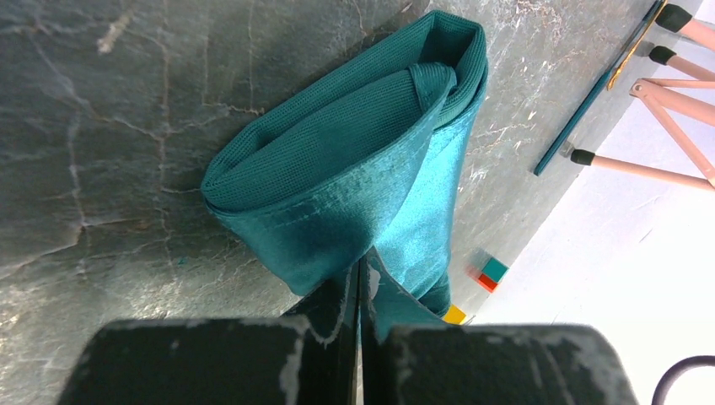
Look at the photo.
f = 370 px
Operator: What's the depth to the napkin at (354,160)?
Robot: approximately 9.5cm
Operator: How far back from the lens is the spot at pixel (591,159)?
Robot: approximately 47.8cm
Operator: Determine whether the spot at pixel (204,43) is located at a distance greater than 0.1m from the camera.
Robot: no
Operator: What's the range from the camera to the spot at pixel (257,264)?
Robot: approximately 11.6cm
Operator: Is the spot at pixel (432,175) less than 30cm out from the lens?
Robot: yes
